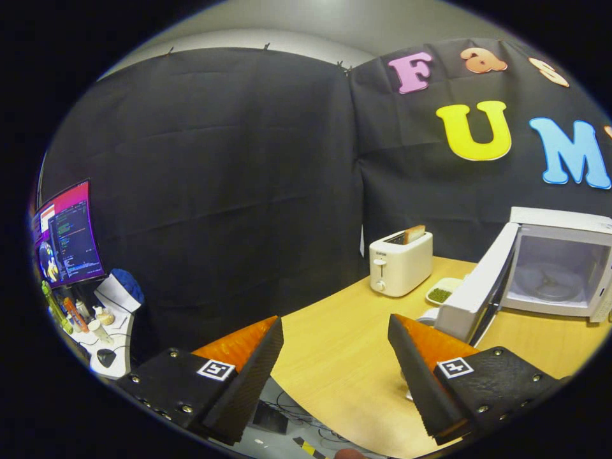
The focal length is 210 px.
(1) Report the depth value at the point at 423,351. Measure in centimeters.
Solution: 7.6 centimeters
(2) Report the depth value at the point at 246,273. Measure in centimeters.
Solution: 77.3 centimeters
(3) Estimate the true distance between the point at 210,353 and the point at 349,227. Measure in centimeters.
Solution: 95.8 centimeters
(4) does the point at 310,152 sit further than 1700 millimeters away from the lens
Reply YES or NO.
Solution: NO
